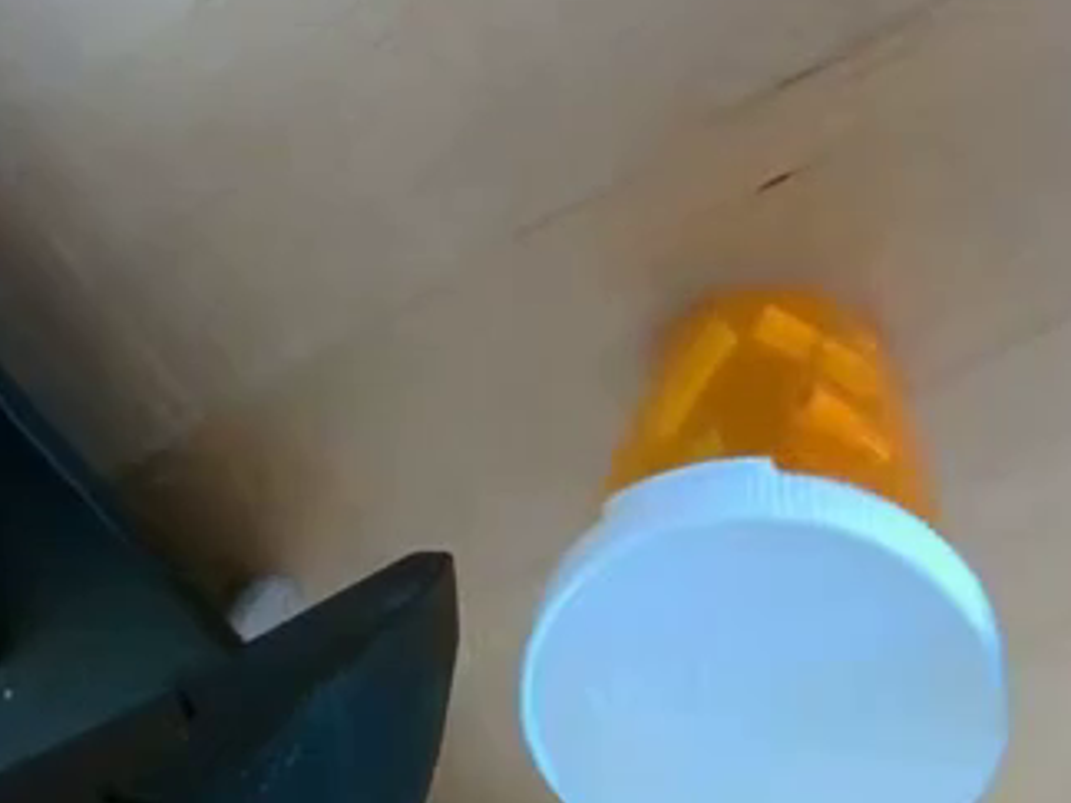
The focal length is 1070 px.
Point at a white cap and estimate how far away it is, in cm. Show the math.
Position in the image: (765, 708)
Opposite edges: (542, 606), (997, 758)
Size in pixels = √((997 - 542)² + (758 - 606)²) = 480 px
Real size ≈ 4.1 cm
Distance from the camera = focal length · real size / size in pixels = 1070 · 4.1 / 480 = 9.1 cm
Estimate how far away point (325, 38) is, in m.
0.141
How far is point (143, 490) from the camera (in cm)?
17.6
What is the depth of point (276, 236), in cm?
15.4
